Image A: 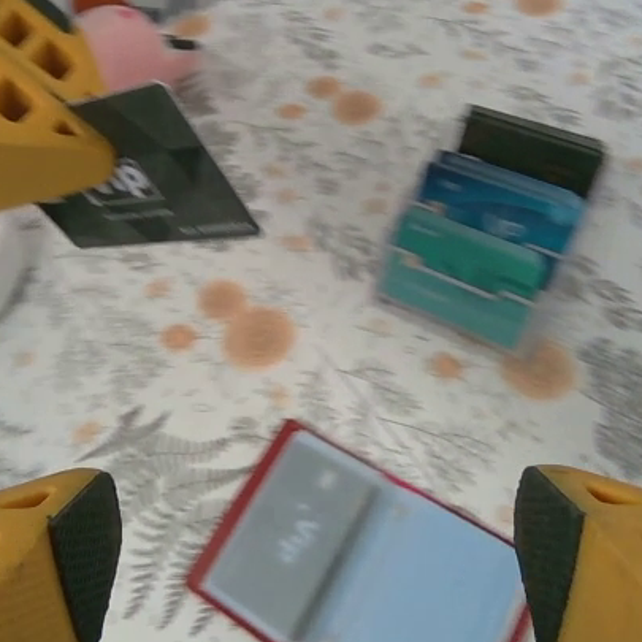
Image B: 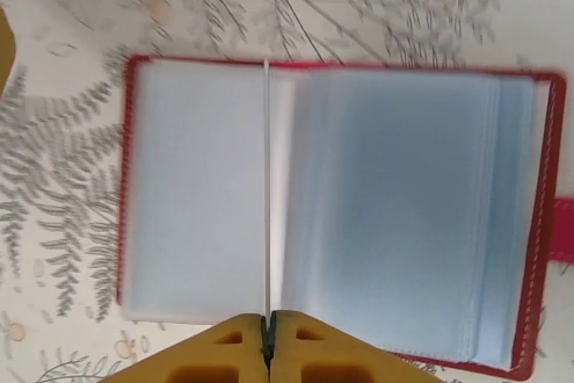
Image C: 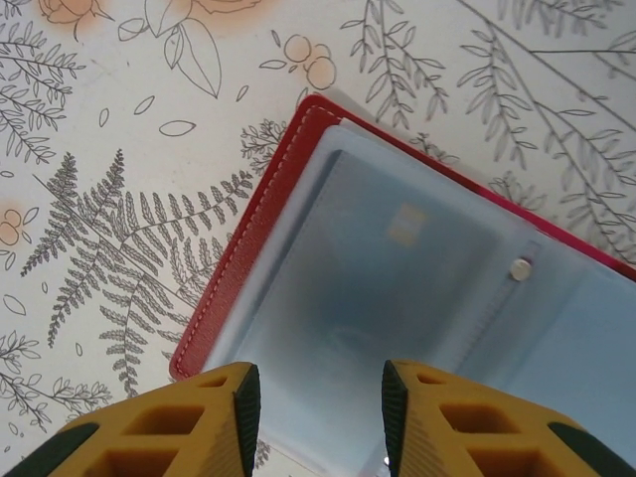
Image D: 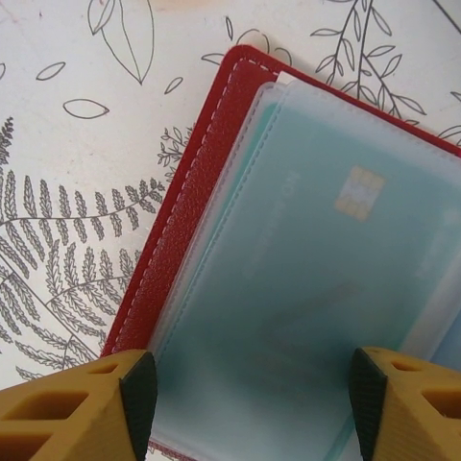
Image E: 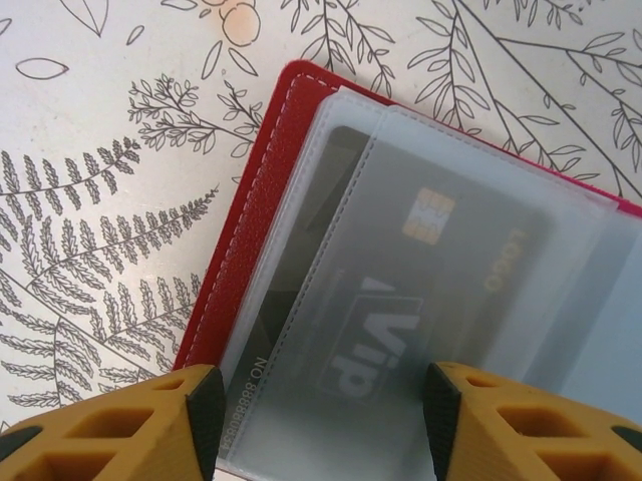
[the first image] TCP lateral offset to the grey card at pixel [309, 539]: left by 0.3 centimetres
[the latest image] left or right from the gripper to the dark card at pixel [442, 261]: right
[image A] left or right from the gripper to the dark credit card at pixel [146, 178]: left
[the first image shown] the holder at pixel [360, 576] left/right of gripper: right
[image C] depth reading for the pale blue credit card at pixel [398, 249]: 11.5 centimetres
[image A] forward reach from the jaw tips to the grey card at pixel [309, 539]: 16.2 centimetres
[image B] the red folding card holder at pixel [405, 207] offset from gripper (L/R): right by 4.7 centimetres
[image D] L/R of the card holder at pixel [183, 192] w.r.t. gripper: left
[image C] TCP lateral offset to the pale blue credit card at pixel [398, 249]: right by 2.3 centimetres
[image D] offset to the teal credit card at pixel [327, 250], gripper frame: right by 1.8 centimetres, up by 2.6 centimetres, forward by 1.3 centimetres
